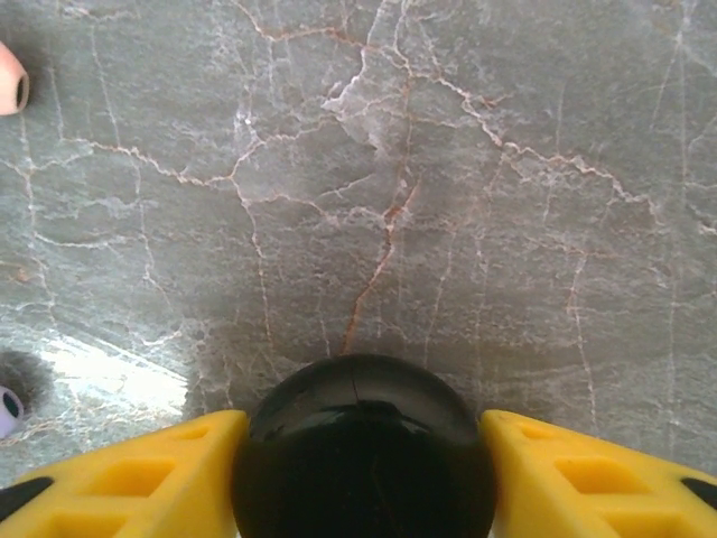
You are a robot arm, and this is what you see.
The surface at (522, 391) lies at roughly 92 millimeters from the camera.
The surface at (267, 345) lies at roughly 91 millimeters from the camera.
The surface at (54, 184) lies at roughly 86 millimeters from the camera.
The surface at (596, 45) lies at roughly 80 millimeters from the camera.
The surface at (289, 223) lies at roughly 86 millimeters from the camera.
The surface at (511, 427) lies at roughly 80 millimeters from the camera.
